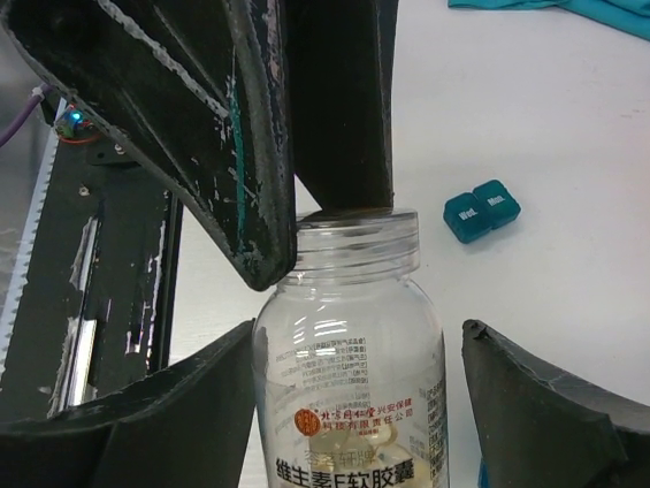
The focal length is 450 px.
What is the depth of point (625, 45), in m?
0.496
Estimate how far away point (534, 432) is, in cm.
8.5
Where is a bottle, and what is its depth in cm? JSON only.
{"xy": [349, 344], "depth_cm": 10.3}
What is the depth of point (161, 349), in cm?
35.8
